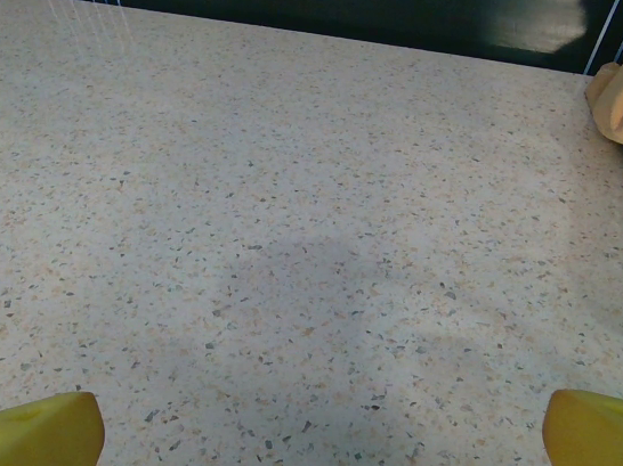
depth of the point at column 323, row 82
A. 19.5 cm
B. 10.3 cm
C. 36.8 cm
C. 36.8 cm
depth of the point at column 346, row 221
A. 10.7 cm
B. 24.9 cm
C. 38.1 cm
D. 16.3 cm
B. 24.9 cm
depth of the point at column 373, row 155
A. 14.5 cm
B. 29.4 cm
B. 29.4 cm
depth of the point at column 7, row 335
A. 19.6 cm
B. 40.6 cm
A. 19.6 cm
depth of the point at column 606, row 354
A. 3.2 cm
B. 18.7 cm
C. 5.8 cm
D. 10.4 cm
B. 18.7 cm
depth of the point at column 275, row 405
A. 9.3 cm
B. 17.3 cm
B. 17.3 cm
